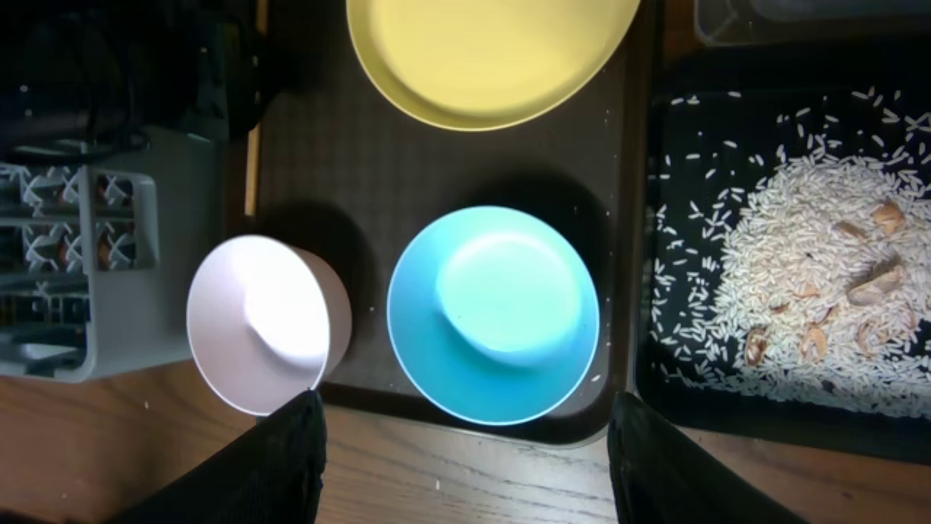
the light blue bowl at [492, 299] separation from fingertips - 205 mm.
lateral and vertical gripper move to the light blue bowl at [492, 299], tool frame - Right by 18 mm, down by 75 mm.
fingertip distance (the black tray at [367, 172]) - 262 mm.
